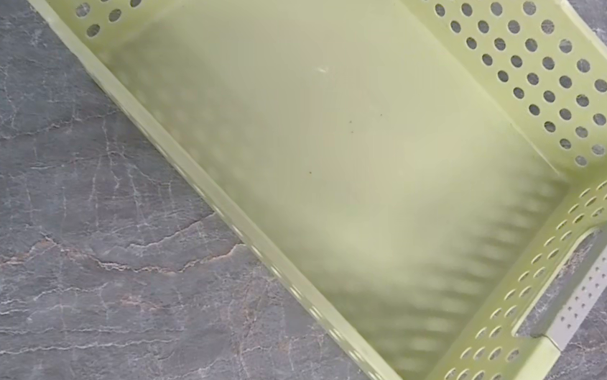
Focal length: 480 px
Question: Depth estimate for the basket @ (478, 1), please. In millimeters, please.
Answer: 300 millimeters

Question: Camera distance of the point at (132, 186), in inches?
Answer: 11.4 inches

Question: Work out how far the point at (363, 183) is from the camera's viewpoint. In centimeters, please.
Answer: 30.4 centimeters

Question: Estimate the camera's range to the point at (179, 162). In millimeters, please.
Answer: 212 millimeters

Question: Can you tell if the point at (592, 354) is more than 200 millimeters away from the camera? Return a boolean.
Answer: True

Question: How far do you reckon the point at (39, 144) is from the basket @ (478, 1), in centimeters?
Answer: 27.2 centimeters

